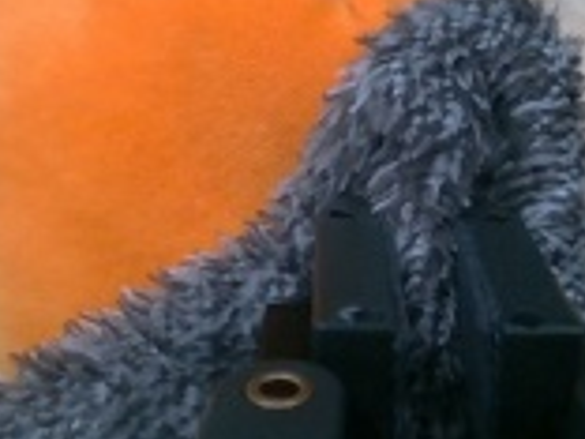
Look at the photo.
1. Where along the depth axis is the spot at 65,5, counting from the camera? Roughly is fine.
about 13 cm
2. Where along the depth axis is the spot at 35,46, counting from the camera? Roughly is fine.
about 13 cm
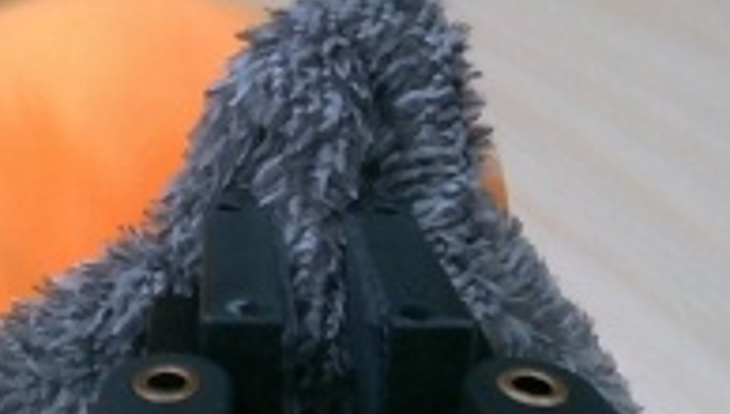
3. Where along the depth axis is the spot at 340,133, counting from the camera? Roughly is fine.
about 10 cm
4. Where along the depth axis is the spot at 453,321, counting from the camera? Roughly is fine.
about 7 cm
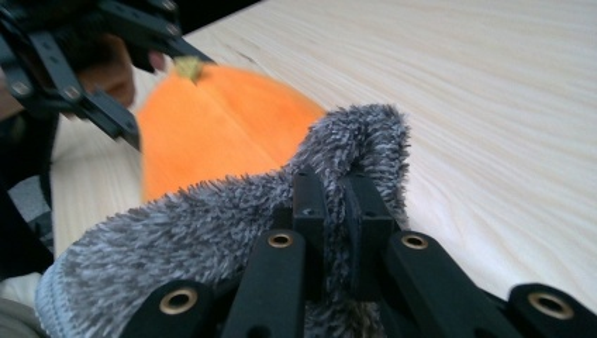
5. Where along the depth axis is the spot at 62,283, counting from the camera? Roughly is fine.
about 8 cm
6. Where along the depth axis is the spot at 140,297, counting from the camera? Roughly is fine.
about 8 cm
